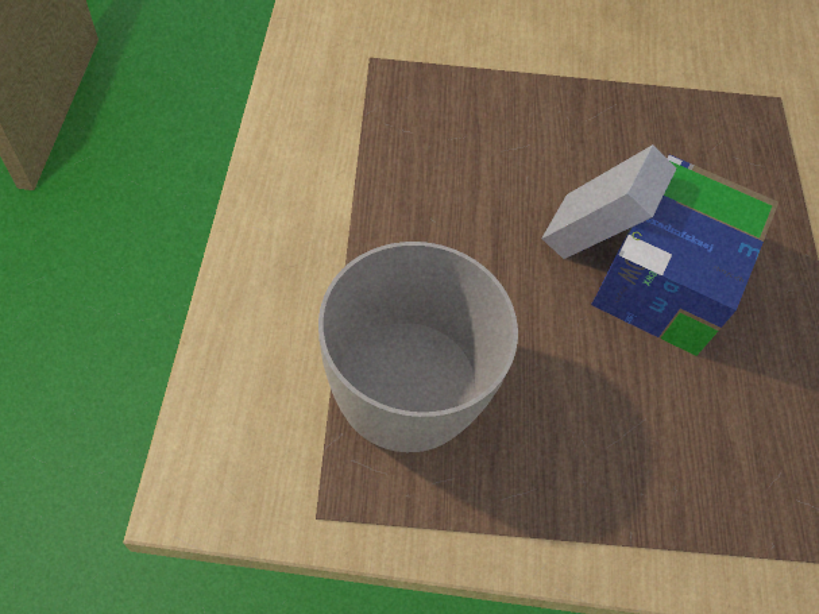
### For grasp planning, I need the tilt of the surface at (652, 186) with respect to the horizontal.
Approx. 27 deg

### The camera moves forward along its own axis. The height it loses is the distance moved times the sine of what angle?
Approx. 59 deg

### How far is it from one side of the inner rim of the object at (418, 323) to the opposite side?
Approx. 12.9 cm

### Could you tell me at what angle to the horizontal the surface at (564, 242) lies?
Approx. 90 deg

